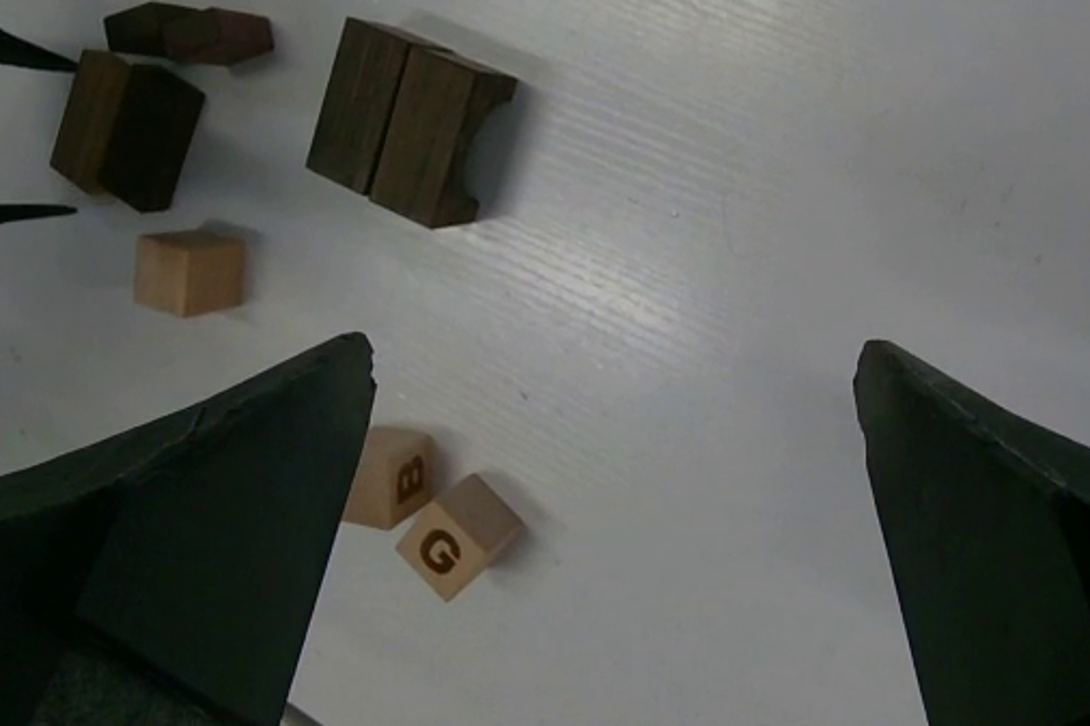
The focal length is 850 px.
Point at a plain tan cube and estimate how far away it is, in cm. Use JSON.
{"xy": [190, 274], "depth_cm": 34.7}
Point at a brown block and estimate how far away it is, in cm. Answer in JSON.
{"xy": [464, 528], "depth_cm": 31.6}
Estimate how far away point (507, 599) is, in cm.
34.5
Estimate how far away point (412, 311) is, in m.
0.34
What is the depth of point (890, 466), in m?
0.13
